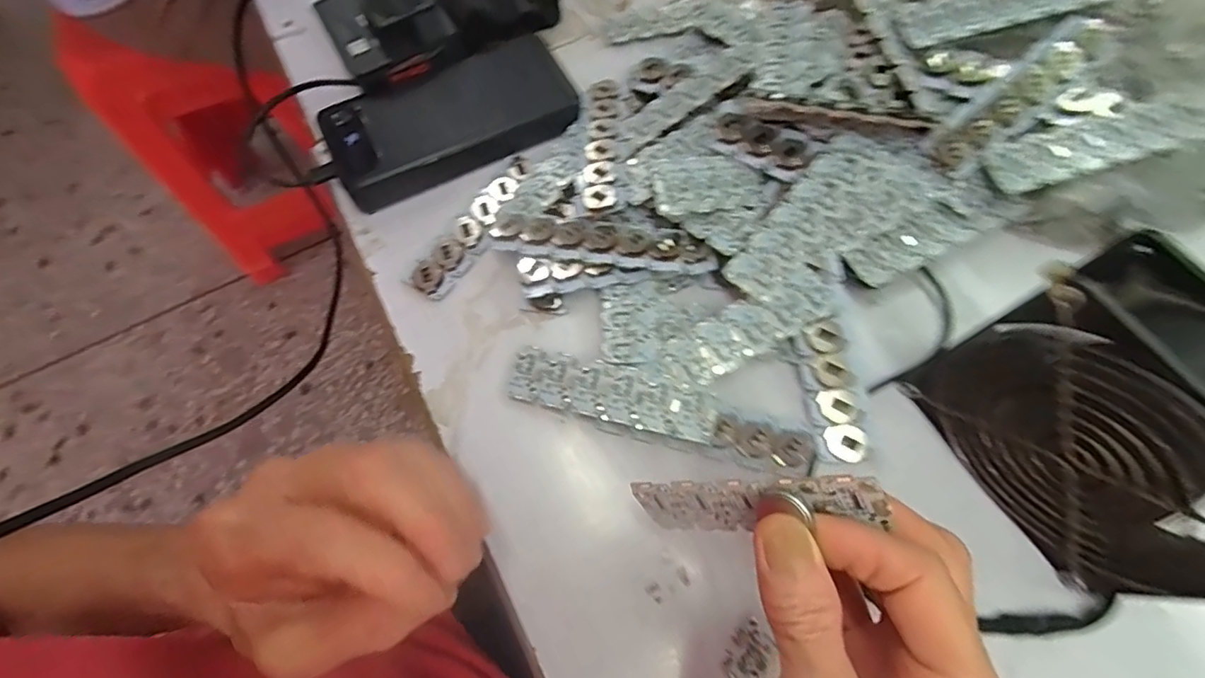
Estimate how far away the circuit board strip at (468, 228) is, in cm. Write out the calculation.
Edge pixels: (529, 166), (419, 292)
Physical size: about 10.0 cm
Size in pixels = sqrt((529 - 419)^2 + (292 - 166)^2) = 167 px
Focal length: about 540 px
Distance from the camera = focal length * physical size / size in pixels = 540 * 10.0 / 167 = 32.3 cm
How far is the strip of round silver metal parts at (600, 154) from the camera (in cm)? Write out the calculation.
Edge pixels: (606, 80), (596, 214)
Physical size: about 8.0 cm
Size in pixels = sqrt((606 - 596)^2 + (214 - 80)^2) = 134 px
Distance from the camera = focal length * physical size / size in pixels = 540 * 8.0 / 134 = 32.2 cm
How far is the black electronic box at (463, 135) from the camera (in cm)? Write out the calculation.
Edge pixels: (335, 172), (566, 76)
Physical size: about 15.8 cm
Size in pixels = sqrt((566 - 335)^2 + (172 - 76)^2) = 250 px
Distance from the camera = focal length * physical size / size in pixels = 540 * 15.8 / 250 = 34.1 cm
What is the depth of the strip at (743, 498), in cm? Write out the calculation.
Edge pixels: (640, 506), (888, 501)
Physical size: about 8.8 cm
Size in pixels = sqrt((888 - 640)^2 + (506 - 501)^2) = 248 px
Distance from the camera = focal length * physical size / size in pixels = 540 * 8.8 / 248 = 19.2 cm
